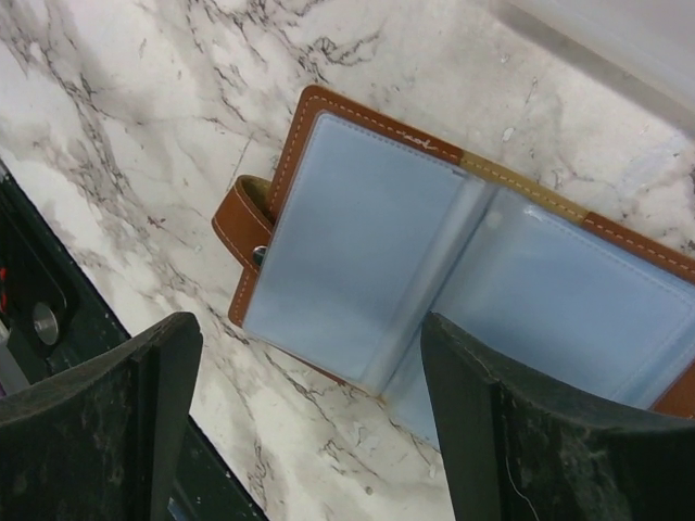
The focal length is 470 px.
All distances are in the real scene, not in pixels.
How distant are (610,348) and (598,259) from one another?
2.7 centimetres

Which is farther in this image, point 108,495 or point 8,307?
point 8,307

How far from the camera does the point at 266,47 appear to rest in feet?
0.64

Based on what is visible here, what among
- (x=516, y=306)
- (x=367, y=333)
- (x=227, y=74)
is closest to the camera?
(x=516, y=306)

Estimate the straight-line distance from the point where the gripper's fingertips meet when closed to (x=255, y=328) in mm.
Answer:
46

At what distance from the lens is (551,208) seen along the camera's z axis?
0.488 feet

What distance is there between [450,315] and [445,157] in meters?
0.05

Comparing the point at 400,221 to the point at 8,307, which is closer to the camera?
the point at 400,221

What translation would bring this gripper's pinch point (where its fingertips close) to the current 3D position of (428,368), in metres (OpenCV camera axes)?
(0.036, 0.013, -0.006)

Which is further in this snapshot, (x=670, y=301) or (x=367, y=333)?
(x=367, y=333)

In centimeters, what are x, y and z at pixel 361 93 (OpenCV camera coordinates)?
(0.5, -6.3, 17.7)

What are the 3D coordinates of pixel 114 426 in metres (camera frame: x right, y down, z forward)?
(-0.045, 0.032, 0.088)

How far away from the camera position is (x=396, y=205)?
0.16m

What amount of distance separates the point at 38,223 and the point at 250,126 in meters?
0.20

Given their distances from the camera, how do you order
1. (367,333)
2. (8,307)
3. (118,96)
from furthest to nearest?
(8,307) → (118,96) → (367,333)

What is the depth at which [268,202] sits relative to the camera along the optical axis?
176mm

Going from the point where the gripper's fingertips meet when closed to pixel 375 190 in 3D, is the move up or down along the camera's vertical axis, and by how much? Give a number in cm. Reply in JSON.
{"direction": "up", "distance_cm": 4.3}

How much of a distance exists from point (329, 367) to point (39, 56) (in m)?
0.26

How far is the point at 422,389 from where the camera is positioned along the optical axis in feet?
0.57

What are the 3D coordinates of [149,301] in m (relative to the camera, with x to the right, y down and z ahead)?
(-0.113, 0.023, 0.263)

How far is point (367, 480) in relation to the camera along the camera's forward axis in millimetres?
210

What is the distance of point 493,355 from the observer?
104 millimetres

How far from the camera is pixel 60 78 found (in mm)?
266

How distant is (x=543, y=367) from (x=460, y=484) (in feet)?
0.20

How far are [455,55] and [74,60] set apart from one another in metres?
0.22

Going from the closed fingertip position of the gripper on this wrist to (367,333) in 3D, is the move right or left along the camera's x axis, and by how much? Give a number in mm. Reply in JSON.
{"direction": "right", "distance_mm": 20}

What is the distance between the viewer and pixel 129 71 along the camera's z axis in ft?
0.77
